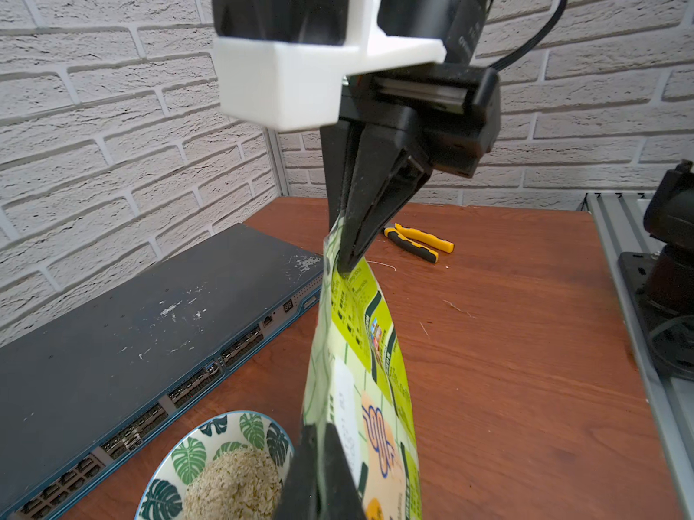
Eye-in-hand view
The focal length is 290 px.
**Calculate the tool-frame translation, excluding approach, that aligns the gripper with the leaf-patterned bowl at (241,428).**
0.070m to the left / 0.147m down.

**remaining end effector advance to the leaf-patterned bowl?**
0.108m.

